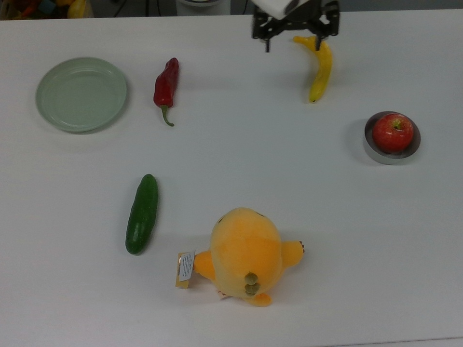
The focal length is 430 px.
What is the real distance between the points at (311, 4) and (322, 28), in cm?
11.1
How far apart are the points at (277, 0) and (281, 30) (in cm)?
13.6
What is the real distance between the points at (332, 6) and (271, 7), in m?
0.16
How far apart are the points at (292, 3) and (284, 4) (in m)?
0.01
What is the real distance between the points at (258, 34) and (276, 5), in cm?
15.1
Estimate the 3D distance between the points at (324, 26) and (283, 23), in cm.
8.6
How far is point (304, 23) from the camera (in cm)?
72.7
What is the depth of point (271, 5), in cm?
61.4
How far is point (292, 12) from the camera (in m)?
0.68
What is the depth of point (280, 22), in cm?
73.5
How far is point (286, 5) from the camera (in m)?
0.61
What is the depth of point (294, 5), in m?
0.63
